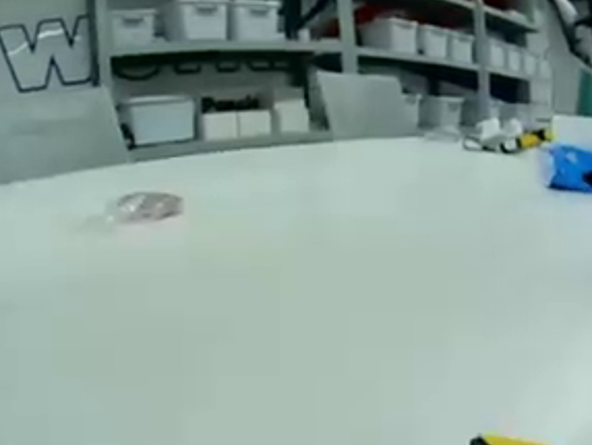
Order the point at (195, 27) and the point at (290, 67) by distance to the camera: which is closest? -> The point at (195, 27) is nearer.
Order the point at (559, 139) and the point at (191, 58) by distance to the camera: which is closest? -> The point at (559, 139) is nearer.
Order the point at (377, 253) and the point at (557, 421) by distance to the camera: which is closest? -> The point at (557, 421) is nearer.
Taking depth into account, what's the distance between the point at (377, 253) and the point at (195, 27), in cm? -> 220.6 cm
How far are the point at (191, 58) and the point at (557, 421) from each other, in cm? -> Somewhere around 295.2 cm.
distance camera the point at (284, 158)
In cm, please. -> Looks like 102.5 cm.
